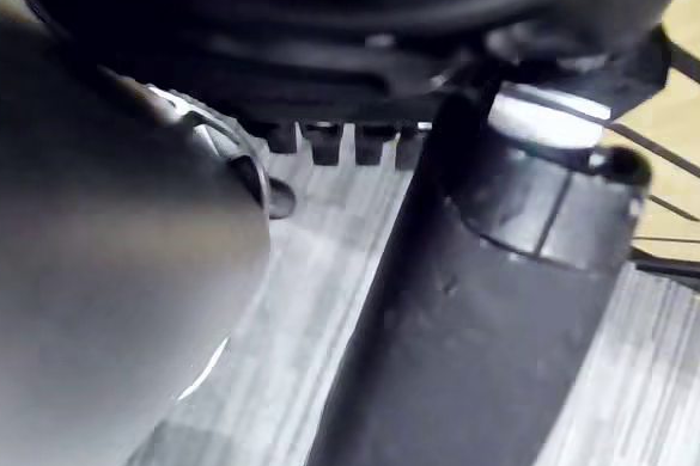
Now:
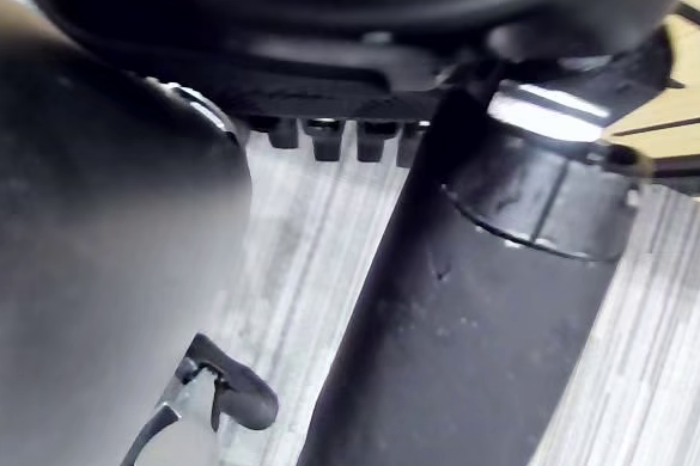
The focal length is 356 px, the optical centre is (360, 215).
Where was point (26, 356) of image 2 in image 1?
out of view
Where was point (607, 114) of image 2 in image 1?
on the gripper
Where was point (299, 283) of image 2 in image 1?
[327, 357]
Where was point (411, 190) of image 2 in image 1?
on the gripper
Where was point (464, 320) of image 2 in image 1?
moved
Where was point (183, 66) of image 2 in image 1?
on the gripper
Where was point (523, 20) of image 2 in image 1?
on the gripper
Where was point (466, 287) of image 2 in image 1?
moved
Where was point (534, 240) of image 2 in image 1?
moved
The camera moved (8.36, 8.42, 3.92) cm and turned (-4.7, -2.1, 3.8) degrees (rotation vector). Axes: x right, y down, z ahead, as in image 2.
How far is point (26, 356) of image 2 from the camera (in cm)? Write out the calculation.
In image 1: out of view, so can't triangulate
Depth by eye ~ 4.4 cm
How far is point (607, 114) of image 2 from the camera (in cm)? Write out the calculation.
In image 1: it moves with the camera, so can't triangulate
Depth by eye ~ 5.4 cm
